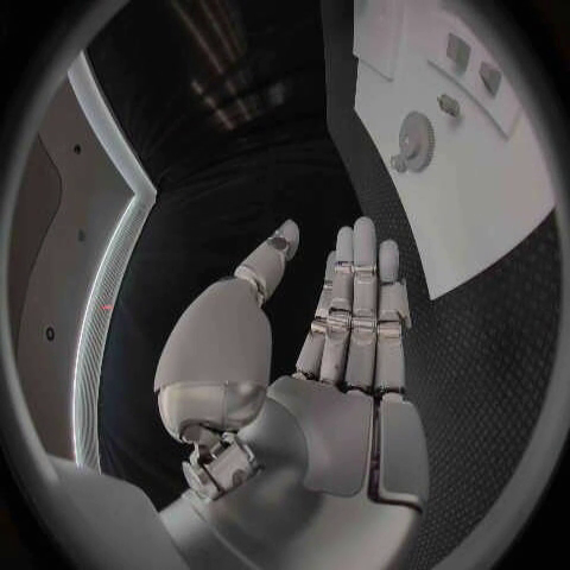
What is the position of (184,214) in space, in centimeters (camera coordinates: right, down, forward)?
(-83.0, -46.0, 110.5)

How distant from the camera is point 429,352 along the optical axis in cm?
14.7

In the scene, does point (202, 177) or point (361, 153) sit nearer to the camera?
point (361, 153)

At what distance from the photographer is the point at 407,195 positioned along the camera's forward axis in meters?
0.161

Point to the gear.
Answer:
(416, 141)

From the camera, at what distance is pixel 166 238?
3.481 feet

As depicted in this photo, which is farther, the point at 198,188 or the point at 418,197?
the point at 198,188

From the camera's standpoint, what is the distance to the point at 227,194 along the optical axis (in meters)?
1.086

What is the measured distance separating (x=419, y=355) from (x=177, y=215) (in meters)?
1.553

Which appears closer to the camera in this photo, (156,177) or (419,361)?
(419,361)

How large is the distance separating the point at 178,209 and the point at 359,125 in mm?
1420

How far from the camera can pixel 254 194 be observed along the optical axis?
1.041 m

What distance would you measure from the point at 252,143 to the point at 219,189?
420 mm

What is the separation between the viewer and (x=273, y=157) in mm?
1141

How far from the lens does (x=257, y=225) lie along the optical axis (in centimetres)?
94.7

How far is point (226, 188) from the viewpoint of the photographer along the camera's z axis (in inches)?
43.80

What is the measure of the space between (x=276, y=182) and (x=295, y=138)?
0.413 metres

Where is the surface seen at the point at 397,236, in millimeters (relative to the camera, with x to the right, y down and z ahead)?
(167, -59, 208)
